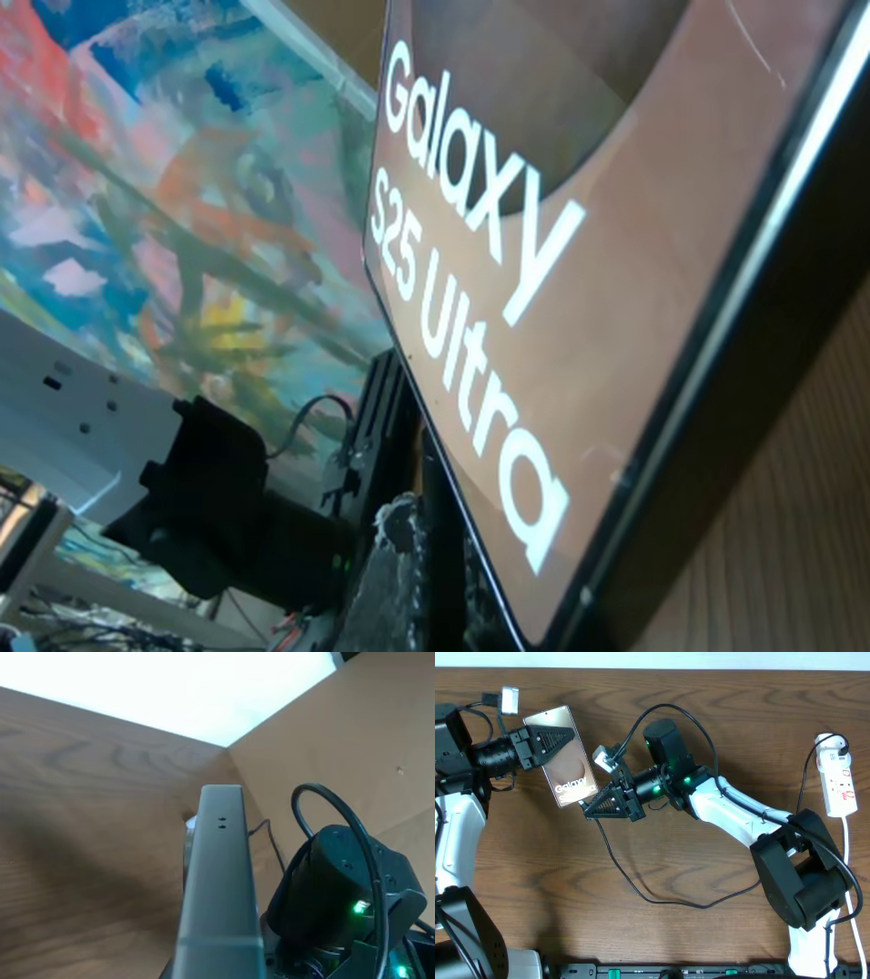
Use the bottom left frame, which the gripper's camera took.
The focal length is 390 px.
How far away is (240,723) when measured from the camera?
1057mm

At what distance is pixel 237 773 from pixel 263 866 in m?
0.305

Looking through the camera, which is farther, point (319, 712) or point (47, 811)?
point (319, 712)

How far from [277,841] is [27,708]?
2.427 ft

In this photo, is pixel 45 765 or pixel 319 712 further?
pixel 319 712

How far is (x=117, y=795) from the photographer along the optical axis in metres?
0.596

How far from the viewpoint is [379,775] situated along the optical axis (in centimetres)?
99.1

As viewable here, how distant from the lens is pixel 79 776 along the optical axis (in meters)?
0.542

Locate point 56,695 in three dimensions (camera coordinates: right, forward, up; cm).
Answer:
(-23.0, 57.7, 17.1)

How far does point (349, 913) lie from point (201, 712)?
73.9cm

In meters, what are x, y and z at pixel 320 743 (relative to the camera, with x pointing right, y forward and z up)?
(0.276, 1.057, 0.190)

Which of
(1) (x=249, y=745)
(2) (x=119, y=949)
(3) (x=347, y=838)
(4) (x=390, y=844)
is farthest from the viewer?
(1) (x=249, y=745)

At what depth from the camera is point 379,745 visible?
99.0 centimetres

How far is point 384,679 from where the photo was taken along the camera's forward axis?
984 mm

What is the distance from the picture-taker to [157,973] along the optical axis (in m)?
0.467

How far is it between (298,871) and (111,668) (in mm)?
480

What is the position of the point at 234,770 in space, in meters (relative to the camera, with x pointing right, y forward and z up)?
(0.050, 1.135, 0.127)

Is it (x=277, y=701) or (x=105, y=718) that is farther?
(x=277, y=701)

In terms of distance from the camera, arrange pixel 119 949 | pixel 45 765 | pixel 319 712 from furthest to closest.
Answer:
pixel 319 712
pixel 45 765
pixel 119 949

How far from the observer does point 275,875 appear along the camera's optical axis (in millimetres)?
988

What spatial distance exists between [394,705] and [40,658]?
0.812 metres

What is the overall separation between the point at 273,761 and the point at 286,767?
0.043 metres

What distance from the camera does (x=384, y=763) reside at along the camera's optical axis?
3.230 feet
